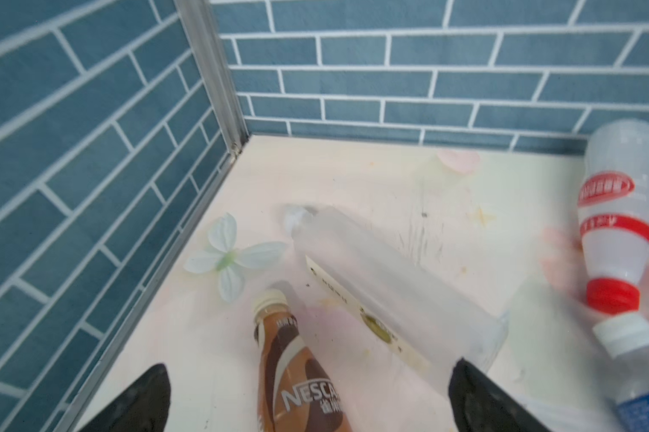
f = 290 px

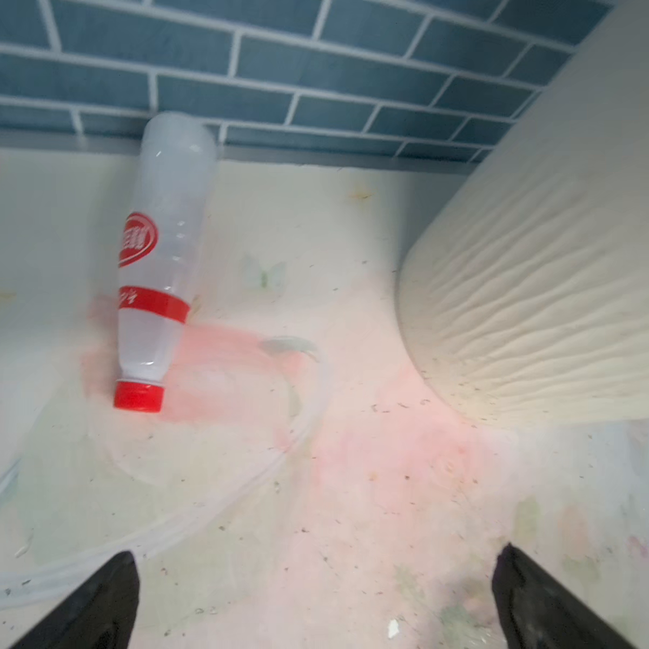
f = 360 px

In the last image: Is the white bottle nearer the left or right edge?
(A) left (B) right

A

